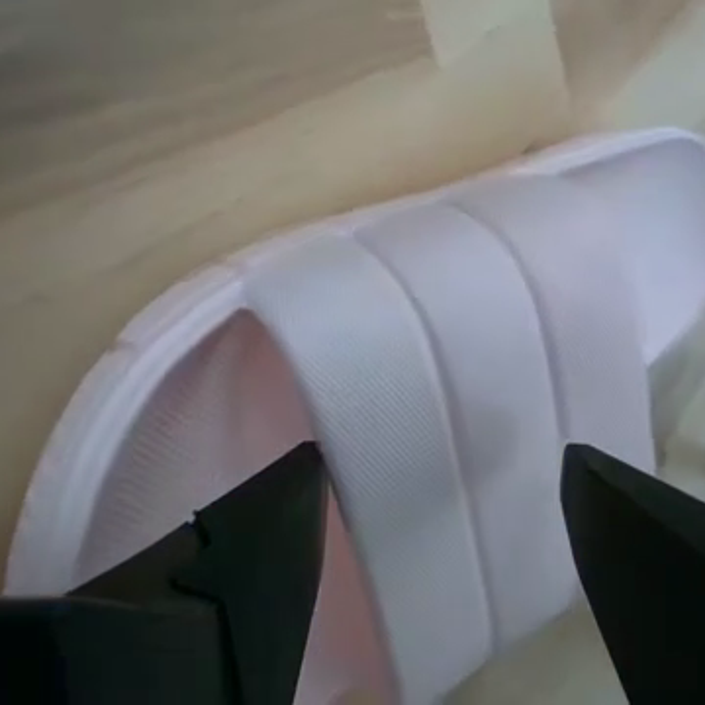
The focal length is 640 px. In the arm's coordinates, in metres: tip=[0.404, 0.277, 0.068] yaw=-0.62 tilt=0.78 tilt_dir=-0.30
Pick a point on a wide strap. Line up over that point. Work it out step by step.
Wide strap: at (441, 373)
Where the gripper would land: (431, 464)
Error right in the image ≈ 0.003 m
Error up in the image ≈ 0.017 m
Image right, in the arm's axes = (cos(yaw), sin(yaw)) = (cos(-0.62), sin(-0.62)) = (0.814, -0.581)
Image up, in the arm's axes = (-sin(yaw), cos(yaw)) = (0.581, 0.814)
Move = error right * image right + error up * image up = 0.003 * (0.814, -0.581) + 0.017 * (0.581, 0.814) = (0.012, 0.012) m
New position = tip + move = (0.404, 0.277) + (0.012, 0.012) = (0.416, 0.289) m
Length of the move = sqrt(0.012^2 + 0.012^2) = 0.017 m
Lined up before the move (within 0.02 m)? 0.017 < 0.02, so yes
